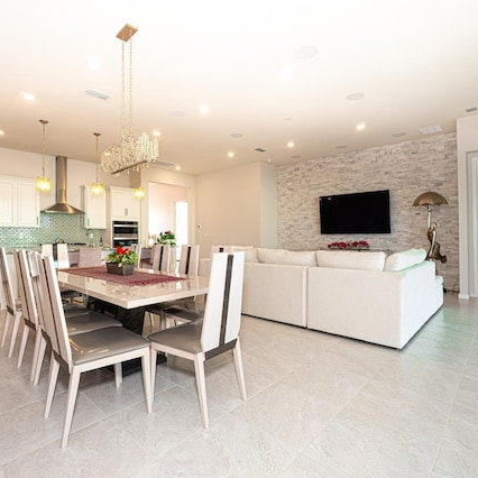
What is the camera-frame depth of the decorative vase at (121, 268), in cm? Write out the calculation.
Edge pixels: (106, 268), (134, 270)
True size parallel to the image plane ≈ 27.6 cm
Size in pixels = √((134 - 106)² + (270 - 268)²) = 28 px
Focal length ≈ 310 px
Depth = focal length × true size / size in pixels = 310 × 27.6 / 28 = 305.6 cm
